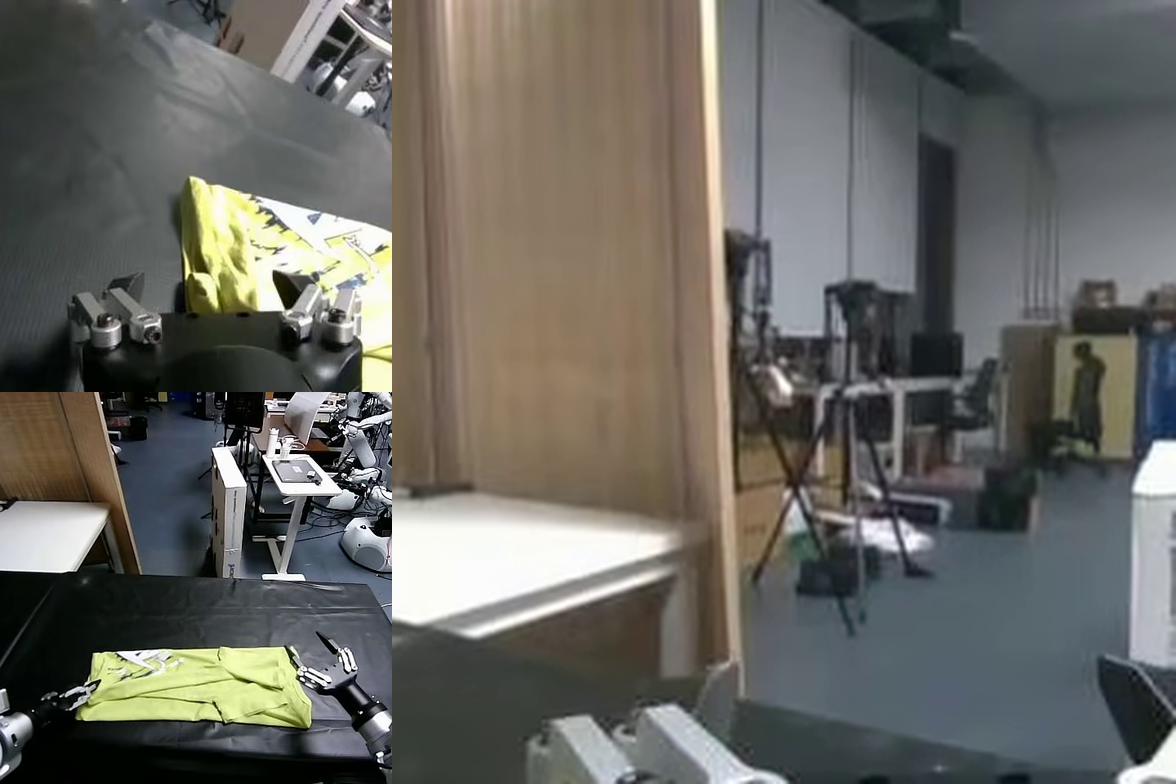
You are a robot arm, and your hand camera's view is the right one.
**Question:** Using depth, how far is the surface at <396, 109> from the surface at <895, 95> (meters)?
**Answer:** 6.164 meters.

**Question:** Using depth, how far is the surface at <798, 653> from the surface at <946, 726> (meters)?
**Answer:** 0.750 meters.

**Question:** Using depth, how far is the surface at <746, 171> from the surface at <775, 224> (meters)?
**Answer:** 0.430 meters.

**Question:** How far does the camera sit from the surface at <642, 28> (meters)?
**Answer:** 1.755 meters.

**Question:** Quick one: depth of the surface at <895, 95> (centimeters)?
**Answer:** 795.0 centimeters.

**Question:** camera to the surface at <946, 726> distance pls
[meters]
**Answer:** 2.596 meters.

